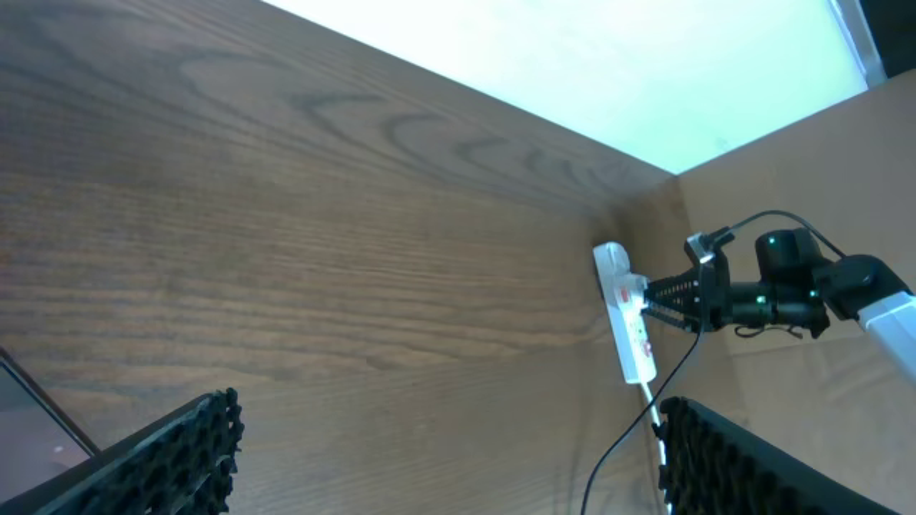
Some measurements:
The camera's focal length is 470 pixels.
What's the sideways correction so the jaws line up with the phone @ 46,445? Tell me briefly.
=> 22.1 cm left.
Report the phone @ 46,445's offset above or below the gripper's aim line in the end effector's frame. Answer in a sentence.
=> Go 12.6 cm down.
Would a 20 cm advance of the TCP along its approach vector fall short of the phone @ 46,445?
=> no
